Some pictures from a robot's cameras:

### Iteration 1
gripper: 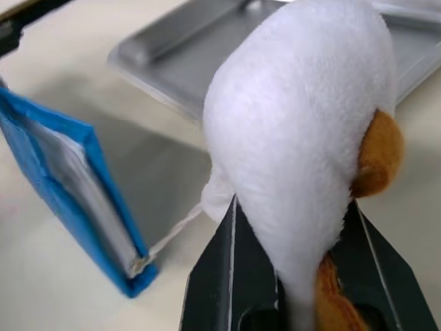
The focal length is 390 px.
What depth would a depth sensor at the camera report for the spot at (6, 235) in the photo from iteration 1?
10.8 in

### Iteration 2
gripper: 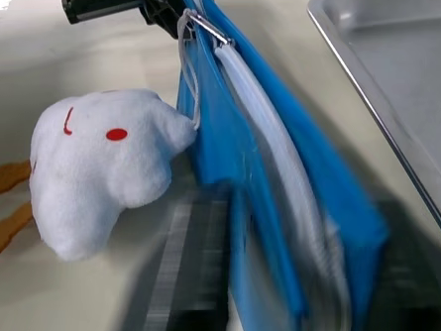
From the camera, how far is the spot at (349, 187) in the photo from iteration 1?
2.6 in
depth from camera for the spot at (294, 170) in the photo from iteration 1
2.4 in

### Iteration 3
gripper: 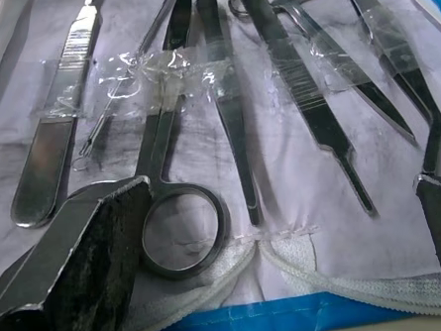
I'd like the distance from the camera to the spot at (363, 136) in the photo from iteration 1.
2.6 in
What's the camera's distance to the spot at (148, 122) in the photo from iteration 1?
12.3 in
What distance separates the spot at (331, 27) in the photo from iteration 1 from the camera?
2.7 in
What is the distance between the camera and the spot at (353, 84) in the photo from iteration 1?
2.6 in
